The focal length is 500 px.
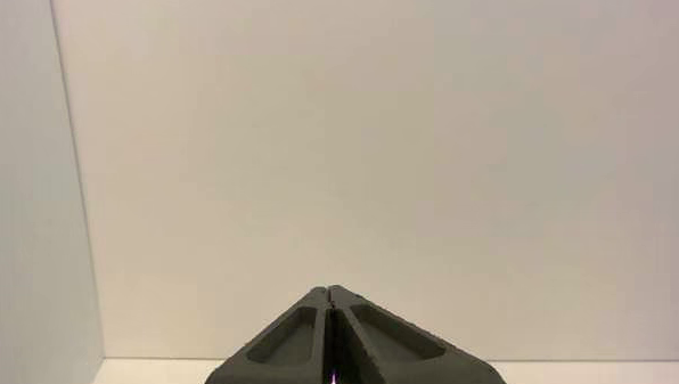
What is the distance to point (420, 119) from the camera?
557mm

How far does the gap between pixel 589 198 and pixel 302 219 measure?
1.108 ft

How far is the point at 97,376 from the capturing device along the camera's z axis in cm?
61.2

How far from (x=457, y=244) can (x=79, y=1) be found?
0.499m

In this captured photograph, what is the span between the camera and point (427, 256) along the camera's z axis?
2.024 feet

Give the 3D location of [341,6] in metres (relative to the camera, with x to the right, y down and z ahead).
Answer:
(0.000, -0.187, 0.512)

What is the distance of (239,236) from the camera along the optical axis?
59.2 cm

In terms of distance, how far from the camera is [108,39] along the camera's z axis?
508 millimetres

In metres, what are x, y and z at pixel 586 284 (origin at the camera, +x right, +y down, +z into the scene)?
(0.310, 0.118, 0.646)

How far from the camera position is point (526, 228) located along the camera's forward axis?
61.3cm

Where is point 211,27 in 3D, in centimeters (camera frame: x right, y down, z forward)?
(-13.3, -16.9, 51.0)

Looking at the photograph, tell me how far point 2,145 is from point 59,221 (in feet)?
0.414

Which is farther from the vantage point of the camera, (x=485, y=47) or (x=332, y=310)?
(x=485, y=47)

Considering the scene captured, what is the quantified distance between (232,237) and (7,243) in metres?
0.242

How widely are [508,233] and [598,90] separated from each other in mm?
182

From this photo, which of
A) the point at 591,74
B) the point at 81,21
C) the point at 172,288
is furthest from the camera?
the point at 172,288

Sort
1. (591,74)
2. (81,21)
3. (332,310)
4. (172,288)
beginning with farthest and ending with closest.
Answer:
1. (172,288)
2. (591,74)
3. (81,21)
4. (332,310)

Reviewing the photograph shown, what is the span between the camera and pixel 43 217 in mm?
489

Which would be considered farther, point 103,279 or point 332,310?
point 103,279

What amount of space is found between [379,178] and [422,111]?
88 mm

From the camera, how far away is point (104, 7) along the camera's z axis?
498 millimetres

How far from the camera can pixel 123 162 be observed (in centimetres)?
55.4

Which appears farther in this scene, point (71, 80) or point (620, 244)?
point (620, 244)
